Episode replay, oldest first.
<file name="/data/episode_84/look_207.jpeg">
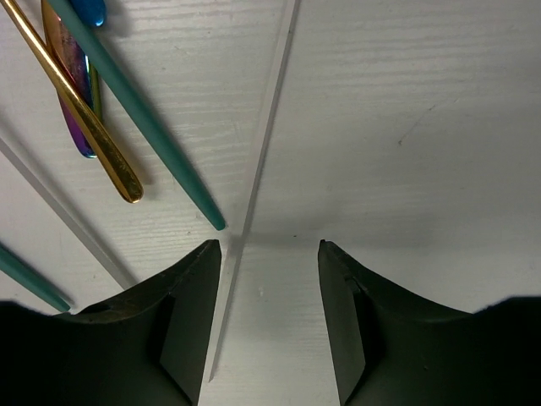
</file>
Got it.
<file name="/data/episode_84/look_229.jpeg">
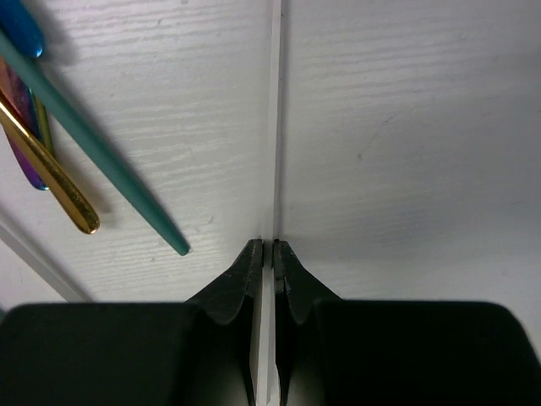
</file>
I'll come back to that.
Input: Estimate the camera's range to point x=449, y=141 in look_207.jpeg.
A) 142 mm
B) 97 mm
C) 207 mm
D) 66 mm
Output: A
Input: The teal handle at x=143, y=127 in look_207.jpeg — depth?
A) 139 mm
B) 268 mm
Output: A
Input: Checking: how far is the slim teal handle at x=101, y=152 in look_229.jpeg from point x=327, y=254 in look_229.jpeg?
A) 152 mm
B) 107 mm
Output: B
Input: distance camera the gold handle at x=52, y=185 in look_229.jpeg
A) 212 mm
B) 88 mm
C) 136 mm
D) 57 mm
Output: C
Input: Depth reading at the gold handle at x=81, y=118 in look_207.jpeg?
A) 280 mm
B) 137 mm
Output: B
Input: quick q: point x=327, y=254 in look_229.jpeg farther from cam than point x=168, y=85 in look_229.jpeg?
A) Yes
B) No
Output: A
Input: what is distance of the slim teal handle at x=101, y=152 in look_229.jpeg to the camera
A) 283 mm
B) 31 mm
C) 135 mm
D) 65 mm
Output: C
